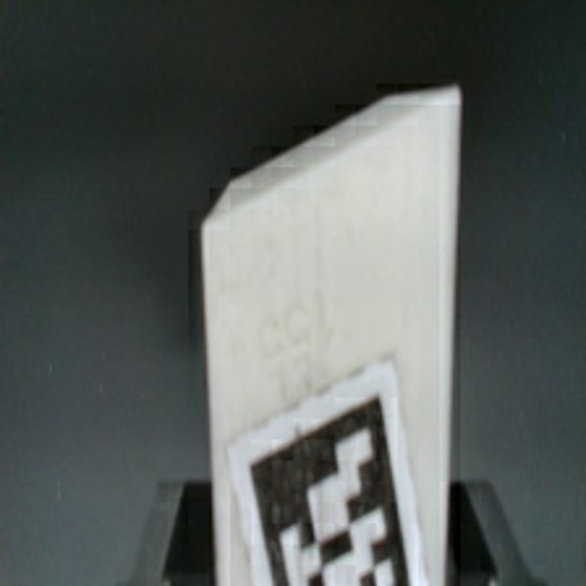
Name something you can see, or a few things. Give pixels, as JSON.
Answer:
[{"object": "stool leg", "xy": [328, 289]}]

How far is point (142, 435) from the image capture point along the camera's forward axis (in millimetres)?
105

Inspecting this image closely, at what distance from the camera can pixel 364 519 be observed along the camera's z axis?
0.07m

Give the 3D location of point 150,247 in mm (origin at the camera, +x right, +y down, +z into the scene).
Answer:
(-35, -5, 98)

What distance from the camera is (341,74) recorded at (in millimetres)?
97

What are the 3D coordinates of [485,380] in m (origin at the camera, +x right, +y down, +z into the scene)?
(0.052, 0.014, 0.116)

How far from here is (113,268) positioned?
9.8 centimetres

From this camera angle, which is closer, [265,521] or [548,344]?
[265,521]

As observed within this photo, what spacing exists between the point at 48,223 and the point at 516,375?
0.12 m

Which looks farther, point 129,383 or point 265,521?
point 129,383

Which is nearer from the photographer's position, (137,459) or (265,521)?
(265,521)

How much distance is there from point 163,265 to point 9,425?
0.04m

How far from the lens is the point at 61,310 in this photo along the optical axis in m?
0.10

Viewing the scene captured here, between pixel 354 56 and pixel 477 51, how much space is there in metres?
0.03

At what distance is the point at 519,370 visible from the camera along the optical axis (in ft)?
0.38

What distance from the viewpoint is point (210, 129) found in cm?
9.6

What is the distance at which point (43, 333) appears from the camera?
0.10 metres

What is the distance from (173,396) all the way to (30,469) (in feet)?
0.12
